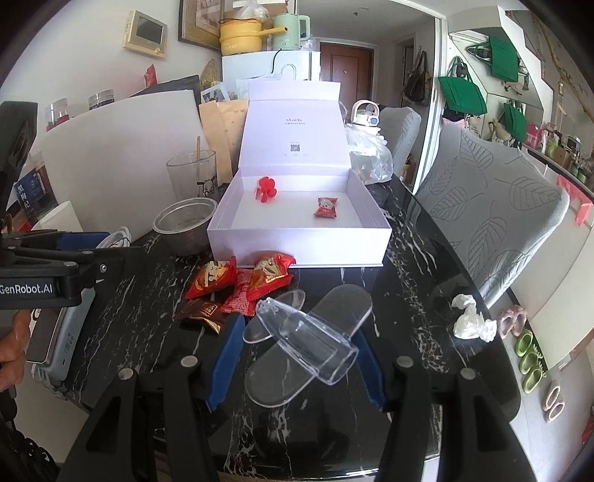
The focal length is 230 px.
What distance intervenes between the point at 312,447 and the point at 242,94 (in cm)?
92.0

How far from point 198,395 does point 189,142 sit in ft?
1.524

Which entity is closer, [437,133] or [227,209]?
[227,209]

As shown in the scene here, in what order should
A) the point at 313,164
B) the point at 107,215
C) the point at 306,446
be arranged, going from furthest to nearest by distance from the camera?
the point at 313,164 → the point at 107,215 → the point at 306,446

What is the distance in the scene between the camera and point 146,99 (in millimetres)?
262

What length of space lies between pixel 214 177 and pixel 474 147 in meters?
0.628

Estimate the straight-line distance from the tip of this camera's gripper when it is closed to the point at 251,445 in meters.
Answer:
0.119

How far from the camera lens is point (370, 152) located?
16.79 inches

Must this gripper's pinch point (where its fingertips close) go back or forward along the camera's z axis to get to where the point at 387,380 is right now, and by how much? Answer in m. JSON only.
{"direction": "back", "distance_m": 0.064}

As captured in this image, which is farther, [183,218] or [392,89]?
[392,89]

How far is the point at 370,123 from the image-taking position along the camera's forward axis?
56.3 centimetres

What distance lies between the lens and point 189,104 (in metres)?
0.362

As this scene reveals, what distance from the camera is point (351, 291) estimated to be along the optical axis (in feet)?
0.381

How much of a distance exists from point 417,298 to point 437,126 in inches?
80.64

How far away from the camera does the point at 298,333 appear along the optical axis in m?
0.103

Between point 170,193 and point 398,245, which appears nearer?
point 398,245

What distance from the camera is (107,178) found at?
0.254m

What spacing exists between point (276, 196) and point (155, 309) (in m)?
0.299

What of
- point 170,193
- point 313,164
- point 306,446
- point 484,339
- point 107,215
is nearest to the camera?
point 306,446

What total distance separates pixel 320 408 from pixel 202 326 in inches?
5.60

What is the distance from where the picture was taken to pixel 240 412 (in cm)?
15.4

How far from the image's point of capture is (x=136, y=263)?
12.3 centimetres

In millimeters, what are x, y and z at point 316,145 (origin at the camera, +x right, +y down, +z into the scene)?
(43, -227, 427)

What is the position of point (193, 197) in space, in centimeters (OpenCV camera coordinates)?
(-16.4, -9.6, 33.4)

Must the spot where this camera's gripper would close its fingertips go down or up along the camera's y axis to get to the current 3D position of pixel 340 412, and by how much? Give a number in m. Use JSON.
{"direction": "down", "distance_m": 0.094}

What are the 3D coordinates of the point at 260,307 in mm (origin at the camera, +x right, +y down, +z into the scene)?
(-19, 28, 122)

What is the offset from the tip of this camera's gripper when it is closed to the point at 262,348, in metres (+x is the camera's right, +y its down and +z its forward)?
(-0.033, 0.051, 0.075)
